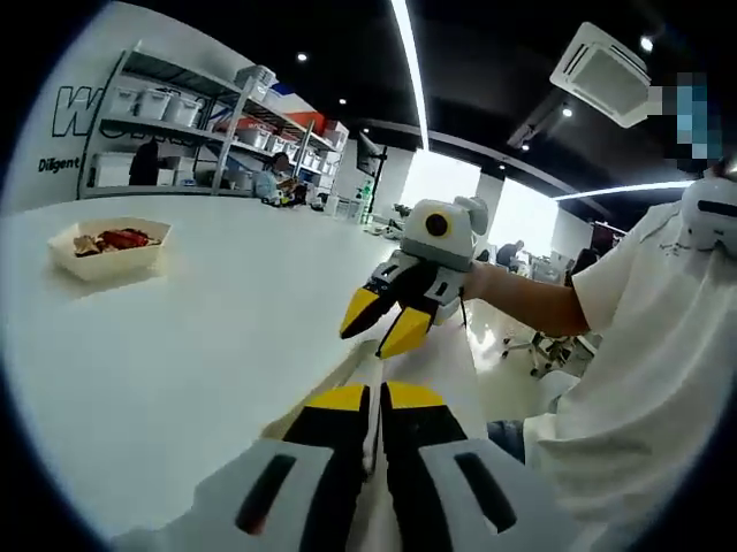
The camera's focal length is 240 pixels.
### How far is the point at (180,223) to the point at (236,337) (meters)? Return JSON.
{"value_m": 0.44}

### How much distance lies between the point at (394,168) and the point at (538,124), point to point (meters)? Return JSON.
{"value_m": 3.29}

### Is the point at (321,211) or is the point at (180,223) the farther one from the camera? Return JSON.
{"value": "point at (321,211)"}

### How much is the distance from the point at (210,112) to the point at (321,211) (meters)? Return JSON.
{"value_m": 2.11}

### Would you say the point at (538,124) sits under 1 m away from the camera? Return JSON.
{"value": false}

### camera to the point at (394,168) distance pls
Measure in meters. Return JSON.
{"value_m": 5.10}

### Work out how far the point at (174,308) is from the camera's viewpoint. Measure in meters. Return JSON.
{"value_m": 0.16}

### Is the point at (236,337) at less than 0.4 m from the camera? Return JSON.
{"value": true}

